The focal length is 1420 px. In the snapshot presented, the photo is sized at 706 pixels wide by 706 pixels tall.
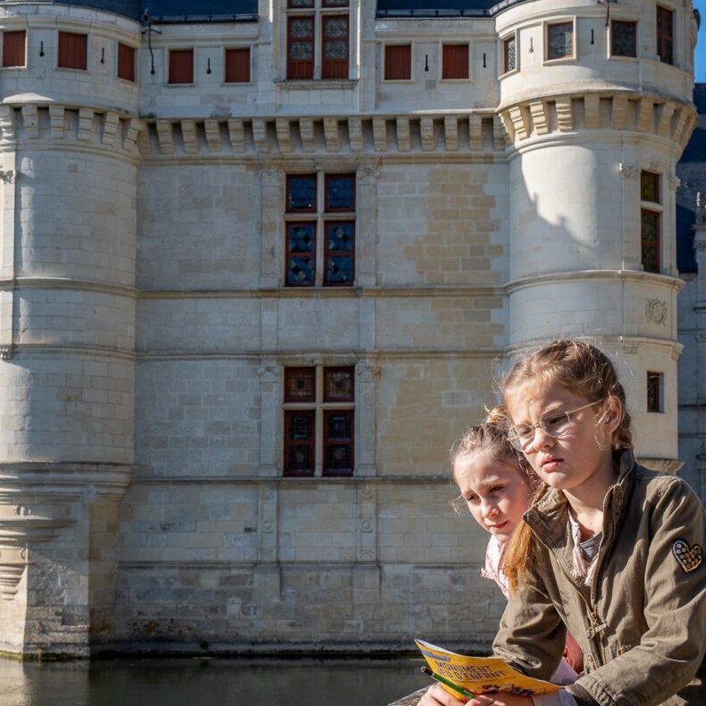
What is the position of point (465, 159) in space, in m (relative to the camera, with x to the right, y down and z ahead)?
(1.63, -2.79, 20.50)

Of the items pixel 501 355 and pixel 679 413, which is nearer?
pixel 501 355

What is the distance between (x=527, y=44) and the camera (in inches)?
779

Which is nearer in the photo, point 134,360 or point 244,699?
point 244,699

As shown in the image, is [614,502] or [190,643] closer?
[614,502]

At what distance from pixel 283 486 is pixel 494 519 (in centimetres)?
1644

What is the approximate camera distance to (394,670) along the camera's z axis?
60.8 feet

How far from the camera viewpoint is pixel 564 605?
3042mm

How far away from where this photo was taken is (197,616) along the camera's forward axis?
1974 cm

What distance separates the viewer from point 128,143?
66.5ft

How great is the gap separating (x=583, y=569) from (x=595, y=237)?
16.8m

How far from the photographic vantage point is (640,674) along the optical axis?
2659 millimetres

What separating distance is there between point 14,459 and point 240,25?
699 centimetres

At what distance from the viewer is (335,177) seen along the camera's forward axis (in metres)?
20.6

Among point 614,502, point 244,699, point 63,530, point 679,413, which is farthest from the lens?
point 679,413

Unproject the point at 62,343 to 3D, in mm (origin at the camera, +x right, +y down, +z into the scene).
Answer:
(-3998, -134, 19391)

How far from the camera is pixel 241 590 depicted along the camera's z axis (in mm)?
19786

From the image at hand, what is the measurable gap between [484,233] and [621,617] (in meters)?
17.8

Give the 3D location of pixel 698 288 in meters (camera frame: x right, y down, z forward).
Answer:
(7.52, -1.41, 31.01)

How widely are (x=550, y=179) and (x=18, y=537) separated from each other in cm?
880

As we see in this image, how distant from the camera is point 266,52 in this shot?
66.7 feet

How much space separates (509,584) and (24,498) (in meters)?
16.7

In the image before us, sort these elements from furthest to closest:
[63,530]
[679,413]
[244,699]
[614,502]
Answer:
[679,413], [63,530], [244,699], [614,502]
